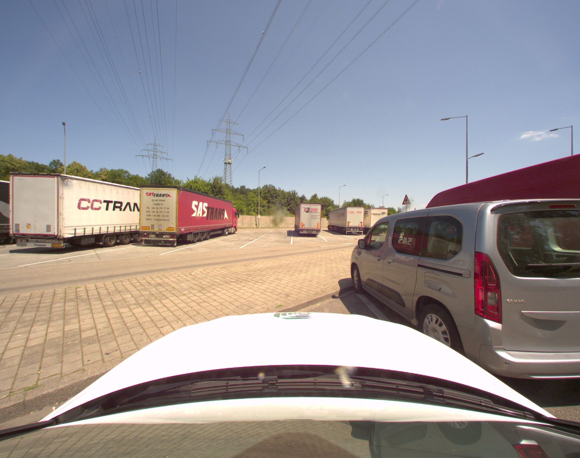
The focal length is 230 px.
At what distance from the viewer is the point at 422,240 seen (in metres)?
2.88

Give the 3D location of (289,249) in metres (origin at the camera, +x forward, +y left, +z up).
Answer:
(14.50, 0.04, -1.27)

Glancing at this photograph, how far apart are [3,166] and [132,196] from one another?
355 ft

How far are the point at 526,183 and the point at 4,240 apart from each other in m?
24.6

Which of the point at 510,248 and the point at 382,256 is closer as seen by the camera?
the point at 510,248

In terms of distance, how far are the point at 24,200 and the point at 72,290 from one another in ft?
36.6

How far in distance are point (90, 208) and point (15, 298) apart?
10.9 metres

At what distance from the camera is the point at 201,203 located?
18.8 m

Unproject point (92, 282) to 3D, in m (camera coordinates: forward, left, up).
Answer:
(6.08, 5.26, -1.40)

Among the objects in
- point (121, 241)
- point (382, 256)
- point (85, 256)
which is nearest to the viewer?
point (382, 256)

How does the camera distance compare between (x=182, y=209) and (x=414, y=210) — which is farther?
(x=182, y=209)

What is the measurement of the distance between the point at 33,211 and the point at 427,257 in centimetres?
1695

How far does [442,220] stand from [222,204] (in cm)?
2356

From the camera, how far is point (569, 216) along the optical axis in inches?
85.8

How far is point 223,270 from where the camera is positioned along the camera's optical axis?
7072 mm

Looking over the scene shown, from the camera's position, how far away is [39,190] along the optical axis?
1130cm

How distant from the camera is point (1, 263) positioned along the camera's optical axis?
368 inches

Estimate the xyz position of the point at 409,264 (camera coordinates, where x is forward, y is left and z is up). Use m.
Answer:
(2.97, -1.54, -0.45)

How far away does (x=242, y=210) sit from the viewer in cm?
4898

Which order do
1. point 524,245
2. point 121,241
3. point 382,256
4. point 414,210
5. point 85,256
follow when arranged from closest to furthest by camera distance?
point 524,245 < point 414,210 < point 382,256 < point 85,256 < point 121,241

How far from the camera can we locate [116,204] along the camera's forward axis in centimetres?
1489

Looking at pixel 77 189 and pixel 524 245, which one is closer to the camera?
pixel 524 245

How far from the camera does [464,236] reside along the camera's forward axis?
2237 mm
